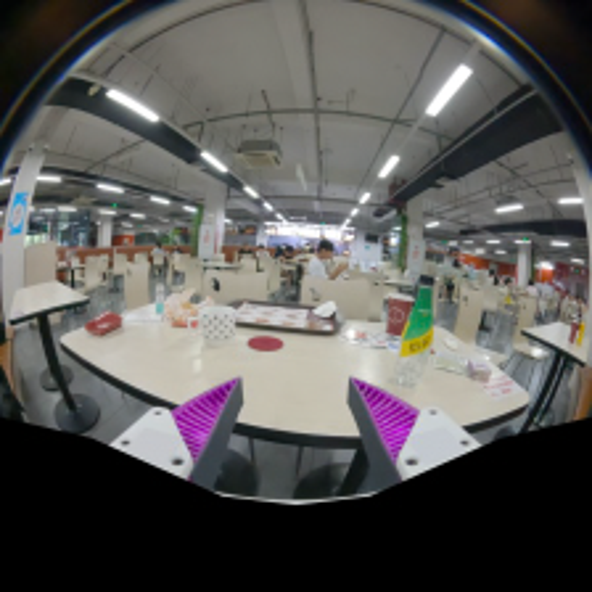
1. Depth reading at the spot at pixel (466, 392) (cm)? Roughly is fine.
33
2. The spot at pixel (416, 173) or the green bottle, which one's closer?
green bottle
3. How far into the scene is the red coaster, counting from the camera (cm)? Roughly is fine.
57
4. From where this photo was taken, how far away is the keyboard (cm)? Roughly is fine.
keyboard not visible
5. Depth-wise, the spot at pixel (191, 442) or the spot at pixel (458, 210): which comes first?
spot at pixel (191, 442)
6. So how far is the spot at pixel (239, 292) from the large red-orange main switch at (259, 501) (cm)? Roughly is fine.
not in frame
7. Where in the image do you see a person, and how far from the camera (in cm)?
(323, 265), 302 cm
